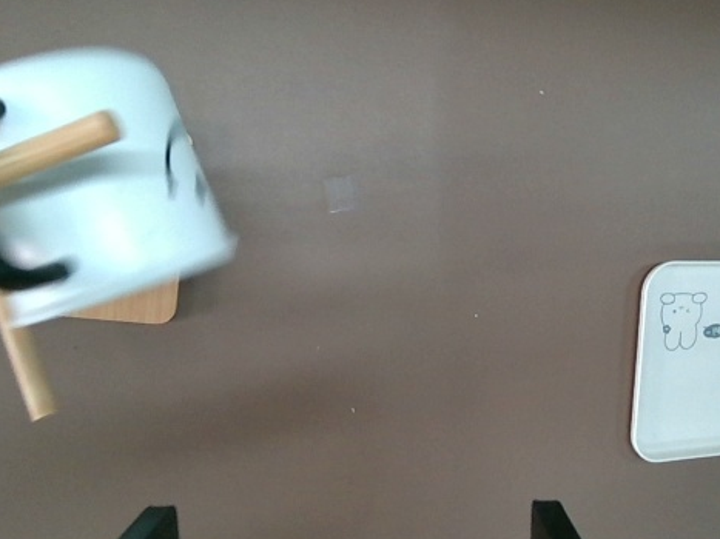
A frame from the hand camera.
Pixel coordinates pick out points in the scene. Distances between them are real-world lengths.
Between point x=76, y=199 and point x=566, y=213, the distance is 47.3 cm.
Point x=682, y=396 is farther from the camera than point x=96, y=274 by 40.1 cm.
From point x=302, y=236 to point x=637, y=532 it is 48.8 cm.
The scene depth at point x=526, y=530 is 60.0 cm.
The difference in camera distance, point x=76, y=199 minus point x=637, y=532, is -40.8 cm.
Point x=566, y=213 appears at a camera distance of 58.0 cm.
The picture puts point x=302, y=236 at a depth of 53.1 cm.
